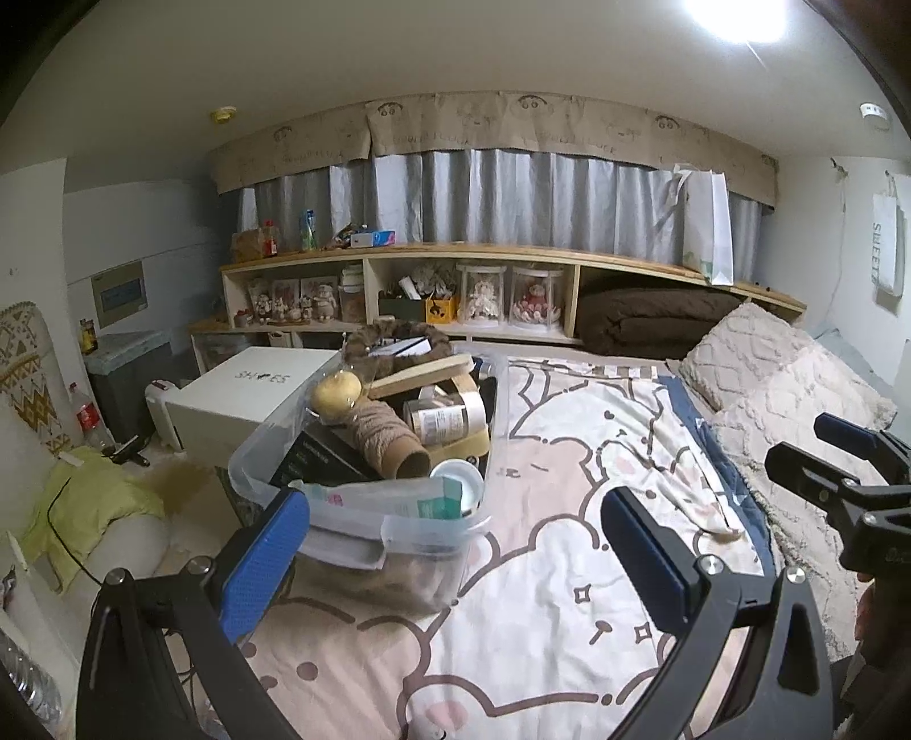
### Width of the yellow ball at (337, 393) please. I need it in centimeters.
around 6.0 cm

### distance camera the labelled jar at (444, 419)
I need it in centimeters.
around 35.2 cm

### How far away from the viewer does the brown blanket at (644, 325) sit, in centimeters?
around 94.1 cm

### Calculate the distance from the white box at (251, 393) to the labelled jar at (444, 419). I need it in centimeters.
around 33.9 cm

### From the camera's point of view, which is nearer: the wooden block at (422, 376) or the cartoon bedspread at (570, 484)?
the wooden block

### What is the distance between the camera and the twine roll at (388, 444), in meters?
around 0.306 m

